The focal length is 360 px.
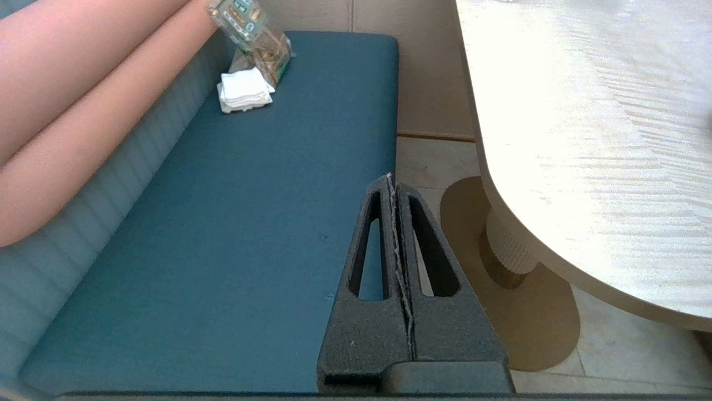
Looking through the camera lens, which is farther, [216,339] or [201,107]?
[201,107]

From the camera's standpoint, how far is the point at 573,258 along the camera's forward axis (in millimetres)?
288

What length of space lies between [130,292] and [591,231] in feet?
1.943

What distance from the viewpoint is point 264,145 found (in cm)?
76.4

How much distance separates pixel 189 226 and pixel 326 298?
0.893ft

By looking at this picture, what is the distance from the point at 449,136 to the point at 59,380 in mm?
1406

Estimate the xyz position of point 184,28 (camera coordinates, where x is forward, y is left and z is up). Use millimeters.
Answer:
(742, 357, 363)

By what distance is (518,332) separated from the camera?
2.992 ft

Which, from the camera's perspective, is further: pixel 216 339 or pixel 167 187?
pixel 167 187

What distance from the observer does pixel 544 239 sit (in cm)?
29.7

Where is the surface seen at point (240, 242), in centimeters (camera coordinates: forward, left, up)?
(59.8, 19.3, -6.2)

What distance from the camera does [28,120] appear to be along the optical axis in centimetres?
44.8

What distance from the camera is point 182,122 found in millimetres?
804

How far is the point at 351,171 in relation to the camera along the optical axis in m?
0.720

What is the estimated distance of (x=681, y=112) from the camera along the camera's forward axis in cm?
44.2

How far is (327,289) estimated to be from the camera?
0.547 m

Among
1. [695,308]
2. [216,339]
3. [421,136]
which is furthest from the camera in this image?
[421,136]

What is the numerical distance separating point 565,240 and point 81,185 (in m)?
0.629

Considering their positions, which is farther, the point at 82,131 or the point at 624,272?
the point at 82,131

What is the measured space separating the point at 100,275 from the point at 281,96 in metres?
0.544

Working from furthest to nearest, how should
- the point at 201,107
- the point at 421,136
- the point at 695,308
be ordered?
the point at 421,136, the point at 201,107, the point at 695,308

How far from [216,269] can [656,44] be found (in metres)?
0.778

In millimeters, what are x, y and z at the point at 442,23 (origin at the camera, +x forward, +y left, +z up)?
(1189, -281, 598)
